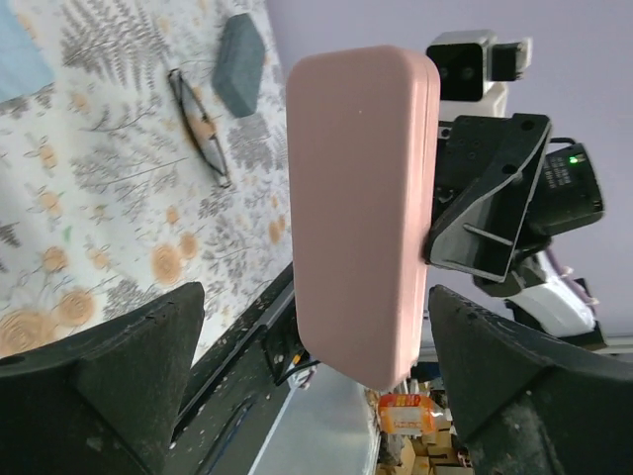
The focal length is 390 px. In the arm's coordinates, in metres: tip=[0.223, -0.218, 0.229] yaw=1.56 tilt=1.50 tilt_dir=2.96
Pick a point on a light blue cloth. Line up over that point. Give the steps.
Light blue cloth: pixel (18, 54)
Going straight down, the gripper lands: left of the picture
Offset right in the picture ≈ -0.048 m, after correcting for the viewing angle (in raw pixels, the point is right of the landing spot)
Offset up in the picture ≈ 0.194 m
Picture right, in the arm's axes = (cos(yaw), sin(yaw)) = (cos(1.56), sin(1.56)) = (0.011, 1.000)
Picture up, in the arm's axes = (-sin(yaw), cos(yaw)) = (-1.000, 0.011)
Move = offset right × picture right + offset up × picture up = -0.048 × (0.011, 1.000) + 0.194 × (-1.000, 0.011) = (-0.195, -0.046) m
Target = tip + move = (0.223, -0.218) + (-0.195, -0.046) = (0.028, -0.264) m
Length of the move = √((-0.195)² + (-0.046)²) = 0.200 m
Already lined up (within 0.02 m)? 0.200 ≥ 0.02, so no
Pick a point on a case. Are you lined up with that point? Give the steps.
Case: pixel (361, 208)
Going straight down, the gripper lands: left of the picture
Offset right in the picture ≈ 0.014 m
Offset up in the picture ≈ 0.043 m
Picture right, in the arm's axes = (cos(yaw), sin(yaw)) = (cos(1.56), sin(1.56)) = (0.011, 1.000)
Picture up, in the arm's axes = (-sin(yaw), cos(yaw)) = (-1.000, 0.011)
Move = offset right × picture right + offset up × picture up = 0.014 × (0.011, 1.000) + 0.043 × (-1.000, 0.011) = (-0.043, 0.014) m
Target = tip + move = (0.223, -0.218) + (-0.043, 0.014) = (0.180, -0.204) m
Length of the move = √((-0.043)² + 0.014²) = 0.045 m
Lined up (within 0.02 m)? 0.045 ≥ 0.02, so no
